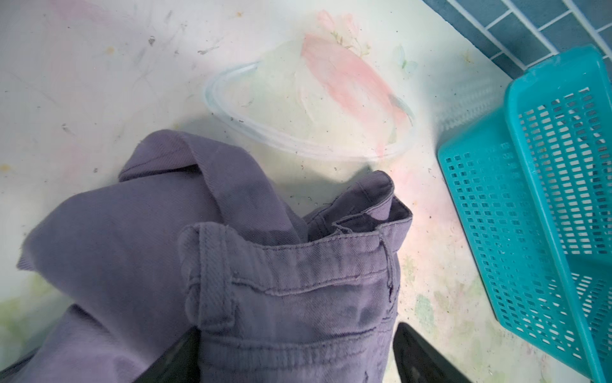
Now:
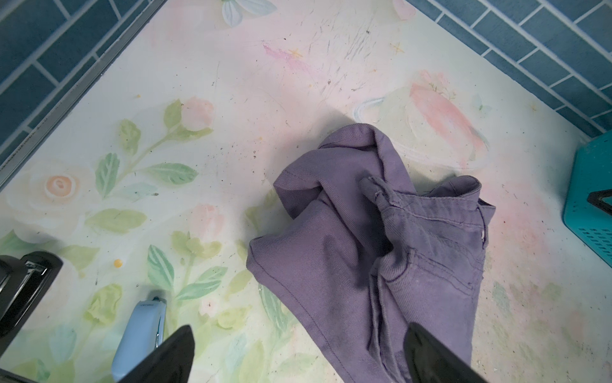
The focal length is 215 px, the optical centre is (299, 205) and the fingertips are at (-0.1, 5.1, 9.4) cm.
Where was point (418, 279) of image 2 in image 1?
out of view
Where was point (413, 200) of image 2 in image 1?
[283, 257]
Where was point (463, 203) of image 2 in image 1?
[360, 243]
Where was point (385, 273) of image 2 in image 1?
out of view
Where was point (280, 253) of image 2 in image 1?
out of view
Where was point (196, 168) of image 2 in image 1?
out of view
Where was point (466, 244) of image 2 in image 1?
[364, 316]
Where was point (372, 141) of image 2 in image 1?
[191, 159]
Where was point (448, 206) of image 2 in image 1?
[339, 254]
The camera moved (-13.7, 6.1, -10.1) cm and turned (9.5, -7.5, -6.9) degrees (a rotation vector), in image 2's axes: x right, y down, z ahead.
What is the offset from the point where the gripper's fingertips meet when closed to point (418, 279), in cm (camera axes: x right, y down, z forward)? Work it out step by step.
Same point in image 1: out of view, so can't triangulate
Depth: about 15.9 cm
Right of the camera: about 8.8 cm
Down from the camera: about 5.1 cm
Offset = (right, down, depth) - fingertips = (8.8, 5.1, 15.9) - (-0.1, 5.1, 9.4) = (8.9, 0.0, 6.5) cm
Would closing now pinch that exact spot? no
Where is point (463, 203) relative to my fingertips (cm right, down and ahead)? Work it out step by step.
Same point in image 1: (360, 243)
Lens distortion: small
With the camera's turn undone = (360, 243) rotated by (-9.5, 7.5, 6.9) degrees = (388, 294)
Shift in y = 294 - 203 = 91 px
Pixels from centre = 294 - 205 = 89 px
Depth = (focal length * move down - pixels from centre * move ahead) / shift = (215 * 6.1 - 89 * (-10.1)) / 91 = (1311.5 - (-898.9)) / 91 = 2210.4 / 91 = 24.3 cm
Right of the camera: about 18.7 cm
Down from the camera: about -0.3 cm
Offset = (right, down, depth) - fingertips = (18.7, -0.3, 24.3) - (-0.1, 5.1, 9.4) = (18.8, -5.4, 14.9) cm
Would closing now pinch that exact spot? no
